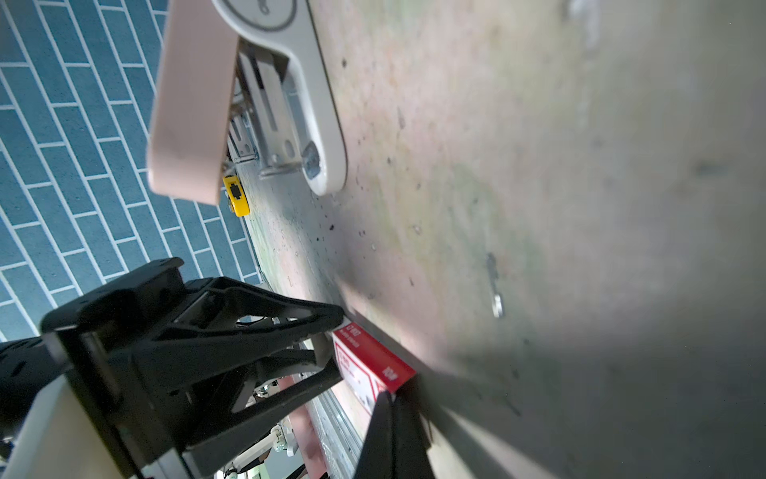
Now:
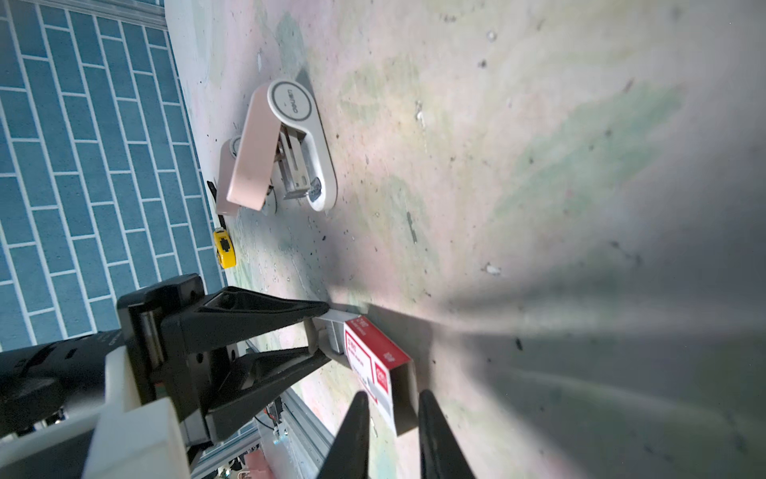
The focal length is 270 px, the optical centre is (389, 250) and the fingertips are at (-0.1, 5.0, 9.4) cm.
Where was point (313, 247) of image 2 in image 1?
[319, 232]
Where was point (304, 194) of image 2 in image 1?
[295, 168]
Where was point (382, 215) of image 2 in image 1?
[426, 234]
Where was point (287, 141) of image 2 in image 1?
[255, 72]
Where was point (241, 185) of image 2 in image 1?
[166, 170]
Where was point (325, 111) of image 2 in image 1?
[322, 9]
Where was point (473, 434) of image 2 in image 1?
out of view
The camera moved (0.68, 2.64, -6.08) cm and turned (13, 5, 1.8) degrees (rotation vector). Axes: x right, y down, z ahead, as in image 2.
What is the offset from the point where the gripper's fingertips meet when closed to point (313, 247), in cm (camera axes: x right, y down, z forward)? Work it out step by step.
Same point in image 1: (319, 232)
Lens distortion: small
Without the rotation = (319, 232) rotated by (-13, -5, -1.8) degrees = (293, 297)
Disparity in y = 297 - 247 = 50 px
Pixels from centre = 297 - 250 = 47 px
Depth = (focal length * move down - pixels from centre * move ahead) / disparity = (270 * 2.64 - 47 * (-6.08)) / 50 = (712.8 - (-285.76)) / 50 = 998.56 / 50 = 20.0 cm
Right of the camera = (x - centre x) * depth / focal length = (313 - 389) * 20.0 / 270 = -5.6 cm
Down from the camera = (y - centre y) * depth / focal length = (247 - 250) * 20.0 / 270 = -0.2 cm
From the fingertips = (right, down, depth) - fingertips = (-5.6, -0.2, 20.0) - (-0.1, 5.0, 9.4) = (-5.5, -5.2, 10.6) cm
Is that point where the fingertips would close? no
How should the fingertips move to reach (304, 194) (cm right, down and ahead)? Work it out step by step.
Same point in image 1: (295, 168)
Lens distortion: small
Without the rotation = (295, 168) rotated by (-13, -5, -1.8) degrees = (271, 233)
Disparity in y = 233 - 194 = 39 px
Pixels from centre = 233 - 250 = -17 px
Depth = (focal length * move down - pixels from centre * move ahead) / disparity = (270 * 2.64 - (-17) * (-6.08)) / 39 = (712.8 - 103.36) / 39 = 609.44 / 39 = 15.6 cm
Right of the camera: about -4.9 cm
Down from the camera: about -3.0 cm
From the fingertips = (right, down, depth) - fingertips = (-4.9, -3.0, 15.6) - (-0.1, 5.0, 9.4) = (-4.8, -8.0, 6.2) cm
Is that point where the fingertips would close? no
